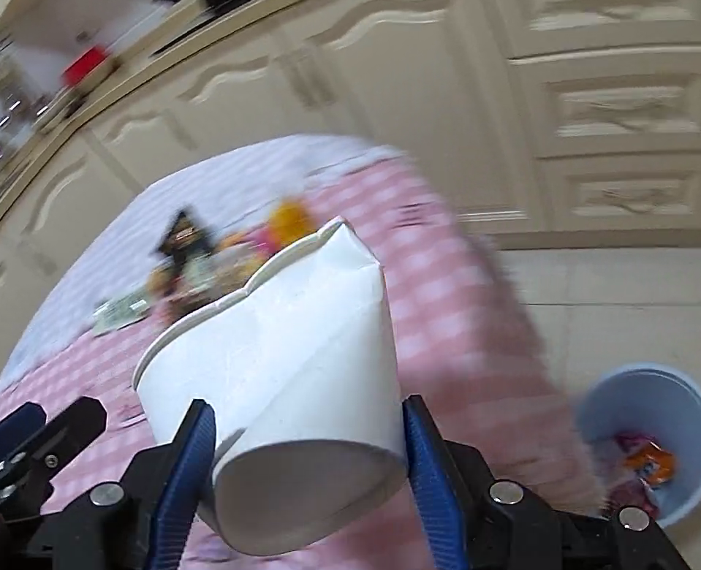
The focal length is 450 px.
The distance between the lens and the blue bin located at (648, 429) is 64 cm.
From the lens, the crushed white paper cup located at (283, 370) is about 12 cm away.
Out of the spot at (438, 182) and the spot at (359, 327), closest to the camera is the spot at (359, 327).
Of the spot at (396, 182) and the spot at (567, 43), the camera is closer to the spot at (396, 182).
